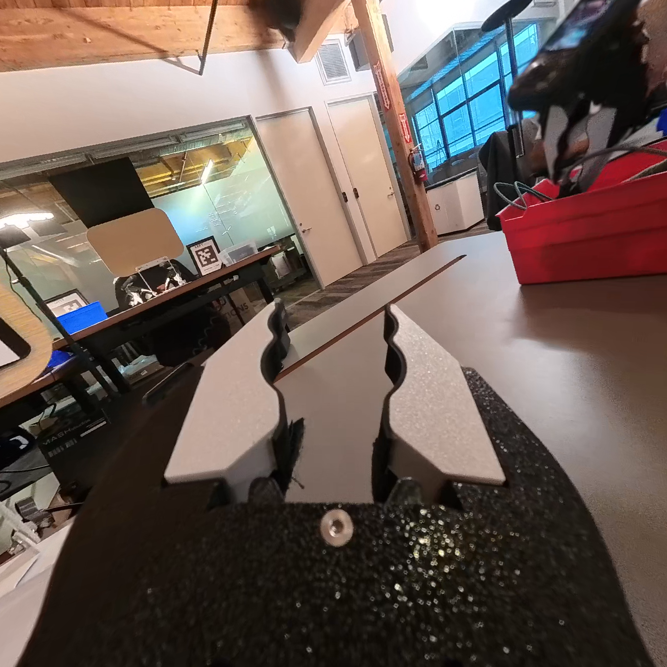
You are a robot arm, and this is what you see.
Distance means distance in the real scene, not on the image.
The segment joining the point at column 182, row 207 and the point at column 544, row 4 has a length of 20 feet.
From where the picture was taken, the point at column 65, row 361 is about 5 feet away.
The point at column 65, row 361 and the point at column 126, row 256 are 2 feet apart.
